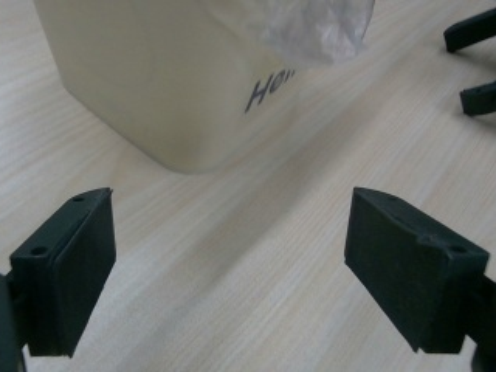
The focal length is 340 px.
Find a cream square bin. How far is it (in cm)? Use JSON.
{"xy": [166, 67], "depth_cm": 14.5}
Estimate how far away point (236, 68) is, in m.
0.145
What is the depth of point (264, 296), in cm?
16.7
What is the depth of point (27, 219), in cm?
17.7
